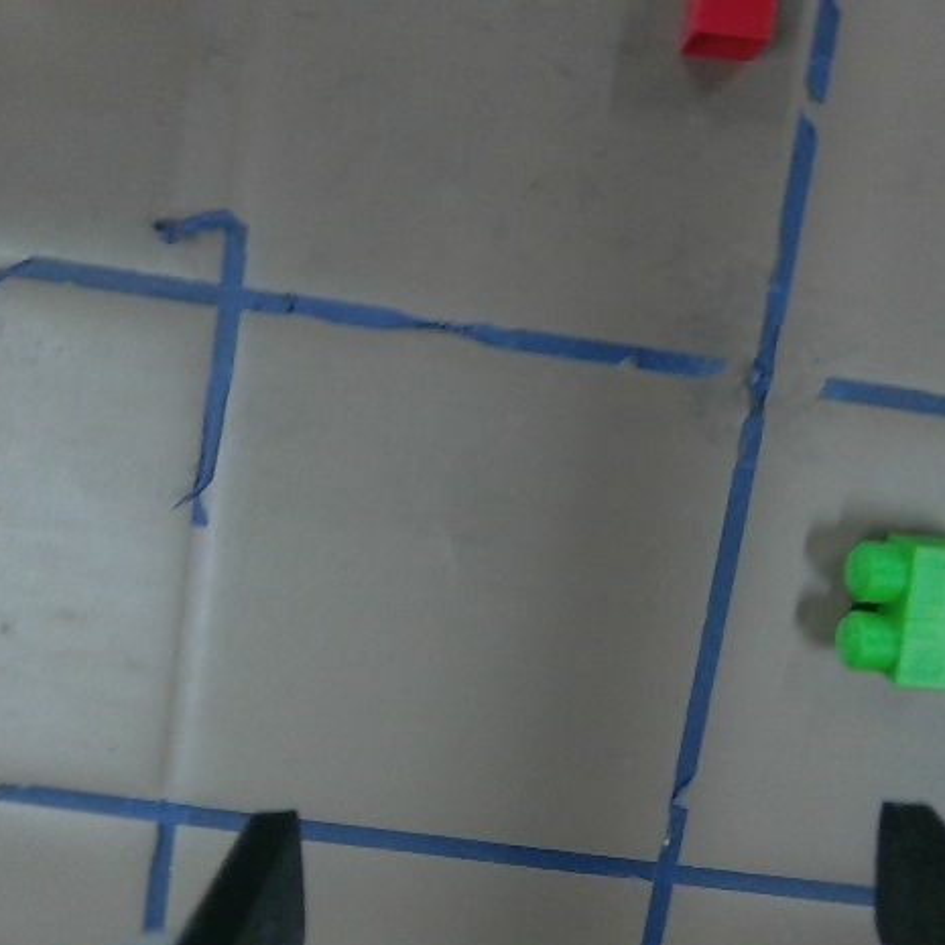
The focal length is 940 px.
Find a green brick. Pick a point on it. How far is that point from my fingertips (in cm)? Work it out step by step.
Where the fingertips would meet: at (584, 830), depth: about 16.0 cm
Green brick: at (927, 612), depth: about 40.4 cm
Ahead = object depth - fingertip depth = 40.4 - 16.0 = 24.4 cm
Right of the fingertips: about 16.6 cm
Down from the fingertips: about -0.6 cm
Straight-line distance = sqrt(ahead^2 + right^2 + down^2) = sqrt(24.4^2 + 16.6^2 + (-0.6)^2) = 29.5 cm
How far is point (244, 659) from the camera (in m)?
0.434
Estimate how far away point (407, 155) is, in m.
0.401
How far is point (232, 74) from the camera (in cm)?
39.4
